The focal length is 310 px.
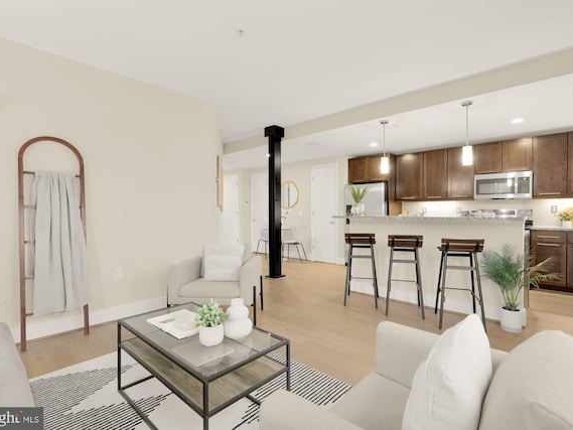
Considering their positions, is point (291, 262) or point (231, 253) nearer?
point (231, 253)

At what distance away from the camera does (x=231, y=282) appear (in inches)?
118

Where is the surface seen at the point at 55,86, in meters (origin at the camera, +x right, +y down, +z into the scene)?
(-2.11, -1.18, 2.89)

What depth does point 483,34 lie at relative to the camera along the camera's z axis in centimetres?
241

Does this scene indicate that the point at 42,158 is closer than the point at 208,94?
Yes

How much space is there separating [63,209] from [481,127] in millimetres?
5173

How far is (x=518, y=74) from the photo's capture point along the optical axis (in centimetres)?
287

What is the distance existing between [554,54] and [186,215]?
4.04m

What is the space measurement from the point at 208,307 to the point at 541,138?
17.7 feet

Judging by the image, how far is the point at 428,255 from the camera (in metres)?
3.65

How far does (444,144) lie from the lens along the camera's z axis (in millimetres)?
5404

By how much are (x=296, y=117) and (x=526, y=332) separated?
3721 mm

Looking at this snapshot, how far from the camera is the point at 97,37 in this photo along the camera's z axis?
8.51 ft

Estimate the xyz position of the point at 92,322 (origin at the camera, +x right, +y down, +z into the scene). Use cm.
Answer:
(-190, 105, 307)

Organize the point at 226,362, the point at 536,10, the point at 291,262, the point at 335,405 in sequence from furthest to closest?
the point at 291,262 → the point at 536,10 → the point at 226,362 → the point at 335,405

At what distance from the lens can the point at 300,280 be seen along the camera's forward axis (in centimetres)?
500

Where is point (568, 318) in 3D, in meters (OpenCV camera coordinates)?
(3.06, 1.12, 3.24)

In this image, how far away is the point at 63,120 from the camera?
2943 mm

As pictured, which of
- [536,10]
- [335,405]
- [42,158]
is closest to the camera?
[335,405]

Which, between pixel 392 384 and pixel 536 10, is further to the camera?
pixel 536 10

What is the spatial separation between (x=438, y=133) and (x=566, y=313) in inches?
111

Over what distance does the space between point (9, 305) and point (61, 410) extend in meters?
1.43

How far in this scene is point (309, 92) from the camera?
3.62 meters
